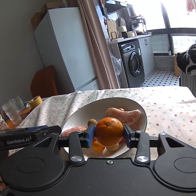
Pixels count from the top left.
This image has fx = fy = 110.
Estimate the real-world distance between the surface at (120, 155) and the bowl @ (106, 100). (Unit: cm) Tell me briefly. 19.0 cm
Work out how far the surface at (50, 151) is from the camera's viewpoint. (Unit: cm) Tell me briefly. About 6.2 cm.
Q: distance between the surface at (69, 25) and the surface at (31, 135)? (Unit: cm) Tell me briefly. About 112.1 cm apart.
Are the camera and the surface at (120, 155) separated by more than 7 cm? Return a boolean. True
